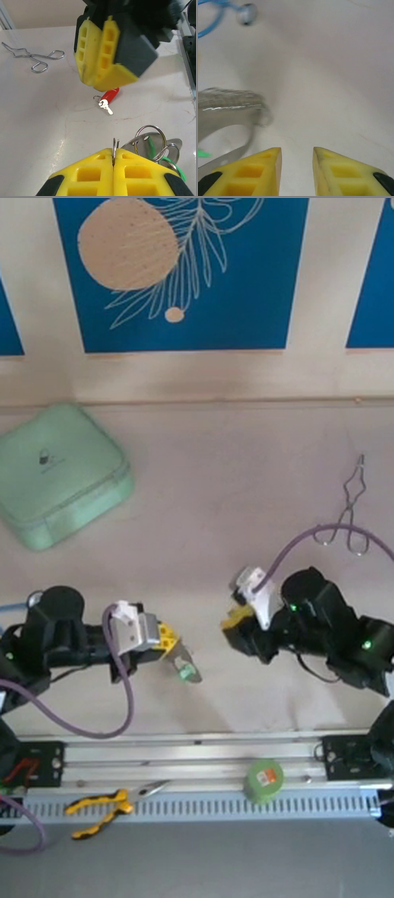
Question: Distance from the end of the fingers to the red key located at (x=110, y=95), please. Use centimeters.
Answer: 22.5

